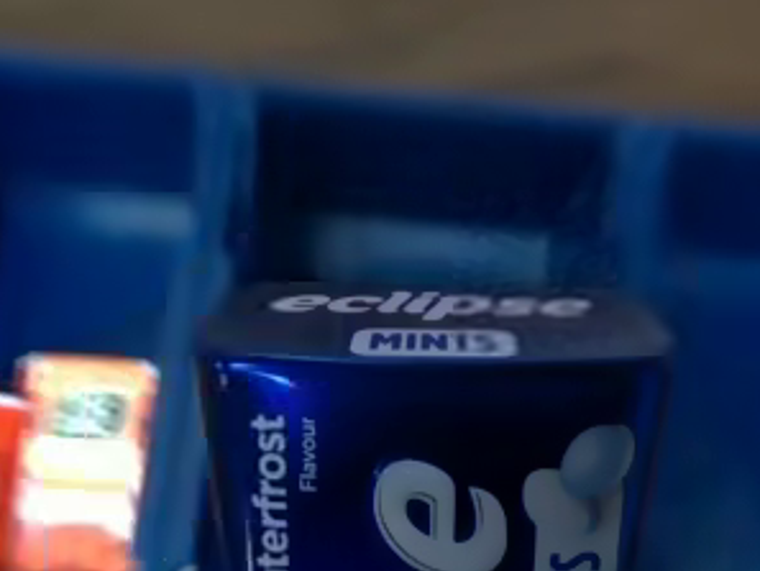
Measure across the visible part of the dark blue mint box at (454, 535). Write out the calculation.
True span: about 3.4 cm
Endpoints: (221, 535), (635, 535)
Span in pixels = 635 - 221 = 414 px
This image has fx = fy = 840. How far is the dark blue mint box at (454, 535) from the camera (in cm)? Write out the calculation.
Distance = focal length * true span / span in pixels = 840 * 3.4 / 414 = 6.9 cm
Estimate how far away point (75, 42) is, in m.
0.308
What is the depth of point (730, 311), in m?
0.294
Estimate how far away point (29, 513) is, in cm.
25.3
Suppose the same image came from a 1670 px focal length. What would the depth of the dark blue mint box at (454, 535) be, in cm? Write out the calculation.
Distance = focal length * true span / span in pixels = 1670 * 3.4 / 414 = 13.7 cm
